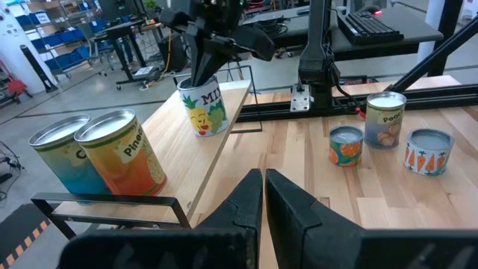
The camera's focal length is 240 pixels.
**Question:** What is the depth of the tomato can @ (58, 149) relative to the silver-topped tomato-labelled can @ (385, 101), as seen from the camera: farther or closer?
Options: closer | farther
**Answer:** closer

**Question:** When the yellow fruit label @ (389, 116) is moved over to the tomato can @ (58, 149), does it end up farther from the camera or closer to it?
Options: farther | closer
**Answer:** closer

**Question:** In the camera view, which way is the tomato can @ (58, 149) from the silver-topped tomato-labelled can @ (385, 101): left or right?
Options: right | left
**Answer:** left

